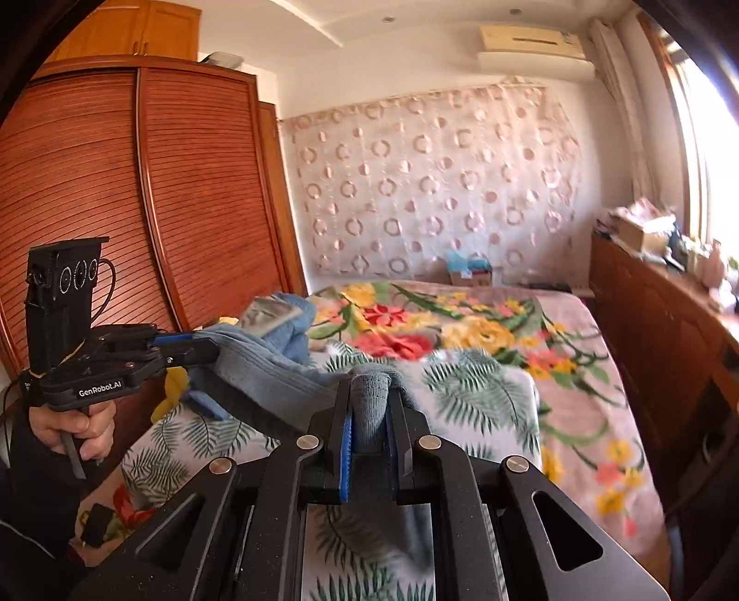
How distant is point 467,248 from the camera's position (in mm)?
2045

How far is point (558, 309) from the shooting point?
1158 mm

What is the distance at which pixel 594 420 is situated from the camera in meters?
0.60

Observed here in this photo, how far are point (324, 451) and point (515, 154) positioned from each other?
2182 millimetres

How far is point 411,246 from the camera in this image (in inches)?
86.33

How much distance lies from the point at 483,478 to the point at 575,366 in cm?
104.0

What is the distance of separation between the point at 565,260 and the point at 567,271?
0.09 m

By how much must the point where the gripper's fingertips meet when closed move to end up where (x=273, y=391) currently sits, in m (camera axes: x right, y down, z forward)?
(-0.050, 0.003, 0.011)

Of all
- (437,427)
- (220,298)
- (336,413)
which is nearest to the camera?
(336,413)

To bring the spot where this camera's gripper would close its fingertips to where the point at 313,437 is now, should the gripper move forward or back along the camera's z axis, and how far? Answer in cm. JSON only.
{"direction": "back", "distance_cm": 5.0}

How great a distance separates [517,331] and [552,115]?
1.64 metres

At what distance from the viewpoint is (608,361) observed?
0.78 m

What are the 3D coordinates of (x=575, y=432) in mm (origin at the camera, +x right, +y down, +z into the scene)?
(577, 324, 590)

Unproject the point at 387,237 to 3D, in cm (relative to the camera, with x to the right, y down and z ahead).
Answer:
(16.3, -62.1, 222.9)

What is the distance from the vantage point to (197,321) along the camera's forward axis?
1032 mm

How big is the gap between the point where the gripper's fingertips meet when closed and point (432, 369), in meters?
0.47

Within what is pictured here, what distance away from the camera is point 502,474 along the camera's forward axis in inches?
2.48

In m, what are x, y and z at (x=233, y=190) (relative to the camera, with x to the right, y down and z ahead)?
(-0.629, -0.590, 1.151)

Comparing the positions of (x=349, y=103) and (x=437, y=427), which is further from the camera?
(x=349, y=103)

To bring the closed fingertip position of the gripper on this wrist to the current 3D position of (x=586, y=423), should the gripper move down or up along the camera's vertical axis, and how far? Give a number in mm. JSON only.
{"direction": "down", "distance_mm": 272}

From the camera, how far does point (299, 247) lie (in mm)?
2538

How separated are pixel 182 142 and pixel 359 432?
129.9cm

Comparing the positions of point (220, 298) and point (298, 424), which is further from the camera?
point (220, 298)

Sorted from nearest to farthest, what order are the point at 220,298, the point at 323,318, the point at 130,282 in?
1. the point at 130,282
2. the point at 220,298
3. the point at 323,318

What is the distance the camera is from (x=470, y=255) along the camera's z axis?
205.4cm

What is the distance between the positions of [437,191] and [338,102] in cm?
109.7
